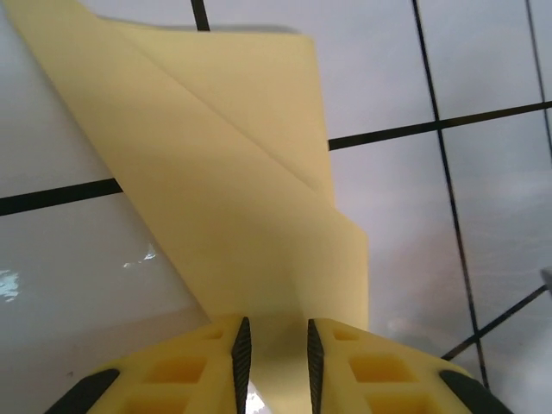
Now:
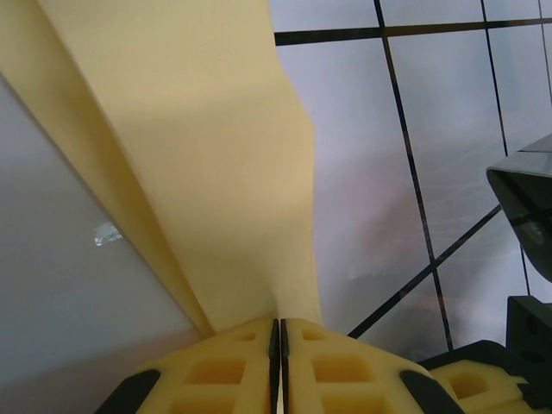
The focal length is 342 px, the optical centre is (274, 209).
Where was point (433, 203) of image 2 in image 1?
[479, 276]
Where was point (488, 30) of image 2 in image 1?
[546, 110]
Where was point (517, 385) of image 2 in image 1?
out of view
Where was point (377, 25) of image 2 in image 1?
[432, 120]
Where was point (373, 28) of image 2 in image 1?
[427, 123]
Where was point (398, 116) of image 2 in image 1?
[448, 197]
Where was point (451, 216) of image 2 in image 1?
[498, 289]
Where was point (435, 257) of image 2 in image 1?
[479, 328]
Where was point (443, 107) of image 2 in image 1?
[495, 186]
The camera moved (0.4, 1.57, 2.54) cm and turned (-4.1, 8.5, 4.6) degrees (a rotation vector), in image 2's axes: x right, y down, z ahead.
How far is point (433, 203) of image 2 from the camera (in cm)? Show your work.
In image 1: (479, 276)
Lens distortion: small
Without the rotation = (479, 276) rotated by (4.1, -8.5, -4.6) degrees = (417, 234)
Parallax in y = 234 − 203 = 31 px
Pixels from centre = 234 − 209 = 25 px
Depth = (focal length × move down − pixels from centre × move ahead) ÷ parallax = (342 × 1.57 − 25 × 2.54) ÷ 31 = (536.94 − 63.5) ÷ 31 = 473.44 ÷ 31 = 15.3 cm
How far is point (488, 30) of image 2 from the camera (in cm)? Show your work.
In image 1: (546, 110)
Lens distortion: small
Without the rotation = (546, 110) rotated by (4.1, -8.5, -4.6) degrees = (468, 76)
Parallax in y = 76 − 30 = 46 px
Pixels from centre = 76 − 209 = -133 px
Depth = (focal length × move down − pixels from centre × move ahead) ÷ parallax = (342 × 1.57 − (-133) × 2.54) ÷ 46 = (536.94 − (-337.82)) ÷ 46 = 874.76 ÷ 46 = 19.0 cm
